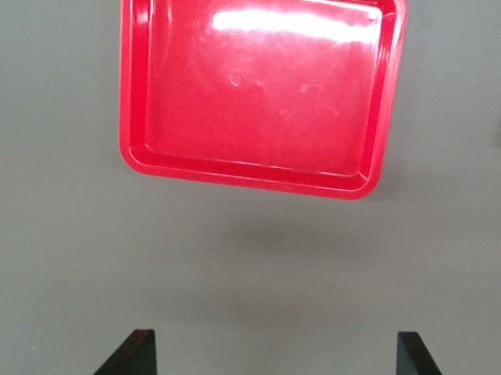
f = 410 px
**What is the remaining forward travel for the fingers to reach the red tray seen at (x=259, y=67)?**
Around 369 mm

**Which way, and how far, should the hand shift sideways to be centered on the red tray?**
Left: 46 mm

